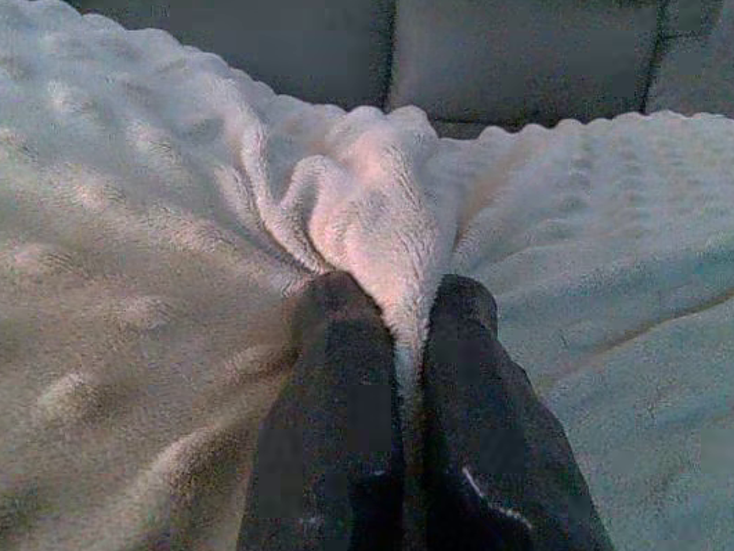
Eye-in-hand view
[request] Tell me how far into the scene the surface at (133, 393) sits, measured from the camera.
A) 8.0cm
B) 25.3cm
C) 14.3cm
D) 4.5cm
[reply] A
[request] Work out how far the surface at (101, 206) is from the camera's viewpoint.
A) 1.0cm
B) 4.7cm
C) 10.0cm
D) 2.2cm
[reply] C
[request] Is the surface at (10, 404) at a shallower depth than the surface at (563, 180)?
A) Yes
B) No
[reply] A
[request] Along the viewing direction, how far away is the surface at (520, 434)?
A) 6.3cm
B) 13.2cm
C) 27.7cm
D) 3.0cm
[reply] A
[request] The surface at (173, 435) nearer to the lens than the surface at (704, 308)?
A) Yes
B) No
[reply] A
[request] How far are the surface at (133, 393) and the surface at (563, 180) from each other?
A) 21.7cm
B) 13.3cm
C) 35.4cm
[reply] B
